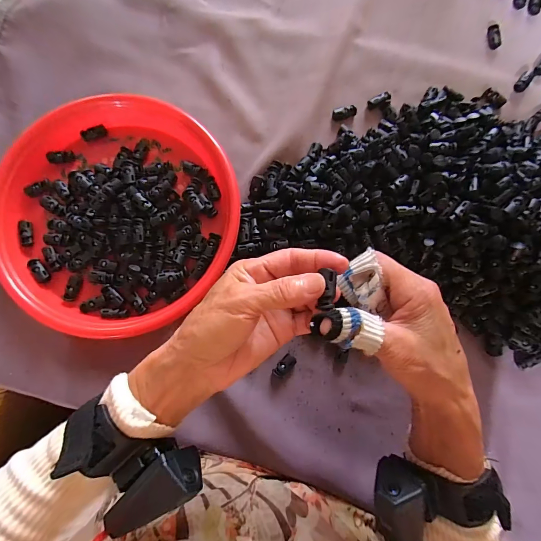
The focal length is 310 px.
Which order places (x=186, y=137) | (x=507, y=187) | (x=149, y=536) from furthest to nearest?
1. (x=186, y=137)
2. (x=507, y=187)
3. (x=149, y=536)

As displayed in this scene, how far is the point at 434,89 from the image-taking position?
37.2 cm

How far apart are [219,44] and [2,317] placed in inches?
15.80

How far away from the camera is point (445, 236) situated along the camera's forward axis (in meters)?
0.312

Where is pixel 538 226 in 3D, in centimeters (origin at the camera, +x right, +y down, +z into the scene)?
(25.8, -4.3, 30.1)

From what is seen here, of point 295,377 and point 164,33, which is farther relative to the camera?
point 164,33

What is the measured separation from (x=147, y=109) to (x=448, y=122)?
1.106 ft

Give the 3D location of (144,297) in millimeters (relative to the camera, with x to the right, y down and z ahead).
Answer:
(-135, 29, 334)

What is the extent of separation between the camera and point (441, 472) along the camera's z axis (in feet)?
0.754

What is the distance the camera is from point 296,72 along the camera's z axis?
14.72 inches

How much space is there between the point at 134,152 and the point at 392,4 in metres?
0.371

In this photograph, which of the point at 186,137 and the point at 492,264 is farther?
the point at 186,137

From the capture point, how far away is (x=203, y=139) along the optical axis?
0.343 meters

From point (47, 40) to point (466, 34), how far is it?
1.665 feet

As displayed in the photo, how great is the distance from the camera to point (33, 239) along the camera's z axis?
1.129 feet

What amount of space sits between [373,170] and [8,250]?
0.395 metres

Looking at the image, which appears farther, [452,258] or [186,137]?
[186,137]

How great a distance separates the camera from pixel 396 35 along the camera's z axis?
0.392 m

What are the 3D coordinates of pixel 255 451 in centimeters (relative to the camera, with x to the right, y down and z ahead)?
(-1.6, 18.5, 31.9)

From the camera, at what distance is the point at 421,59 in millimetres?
387

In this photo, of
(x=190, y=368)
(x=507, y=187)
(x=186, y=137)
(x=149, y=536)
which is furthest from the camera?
(x=186, y=137)

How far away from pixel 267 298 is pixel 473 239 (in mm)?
234

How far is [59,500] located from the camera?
0.204 meters
